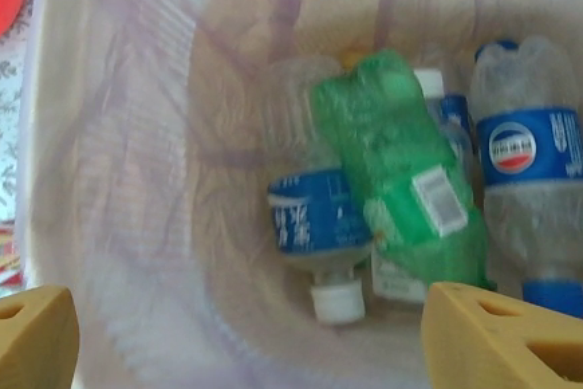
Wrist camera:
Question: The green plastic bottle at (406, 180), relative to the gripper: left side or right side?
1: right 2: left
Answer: 1

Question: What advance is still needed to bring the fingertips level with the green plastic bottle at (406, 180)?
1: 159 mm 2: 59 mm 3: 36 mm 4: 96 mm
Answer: 1

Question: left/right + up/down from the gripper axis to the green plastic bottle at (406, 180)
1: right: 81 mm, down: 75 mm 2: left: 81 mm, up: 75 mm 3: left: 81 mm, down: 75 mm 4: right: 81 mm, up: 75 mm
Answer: 1

